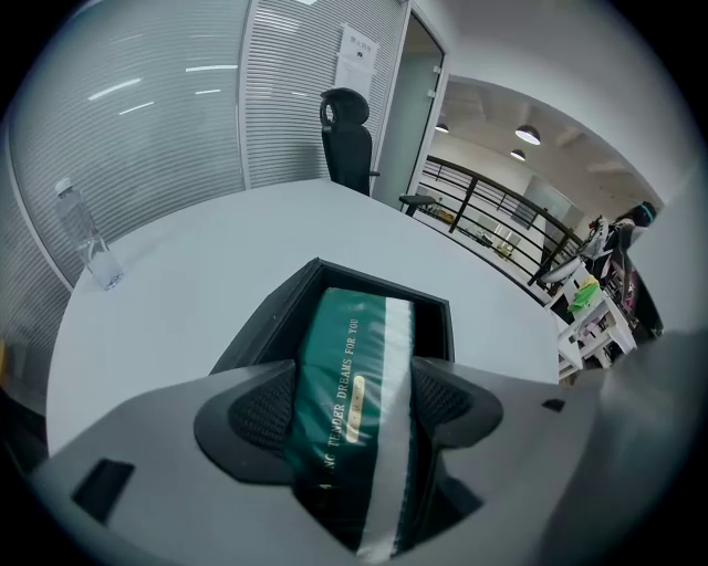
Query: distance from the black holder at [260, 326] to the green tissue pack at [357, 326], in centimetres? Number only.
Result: 6.3
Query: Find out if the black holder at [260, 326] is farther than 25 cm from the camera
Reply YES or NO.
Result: NO.
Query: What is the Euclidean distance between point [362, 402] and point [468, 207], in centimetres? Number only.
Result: 282.6
